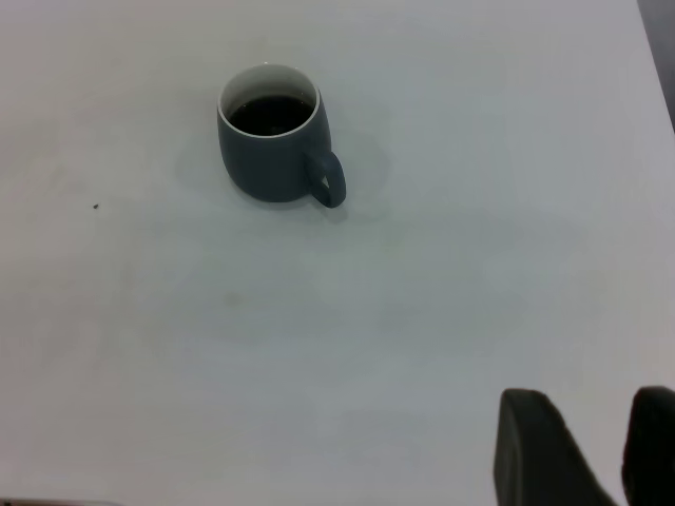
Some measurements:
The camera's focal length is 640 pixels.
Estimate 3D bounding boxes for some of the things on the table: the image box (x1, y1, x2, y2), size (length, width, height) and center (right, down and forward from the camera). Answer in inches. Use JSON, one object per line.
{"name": "dark gray mug", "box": [218, 63, 346, 208], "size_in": [4.9, 3.5, 3.2], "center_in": [-2.1, -3.6, 21.5]}

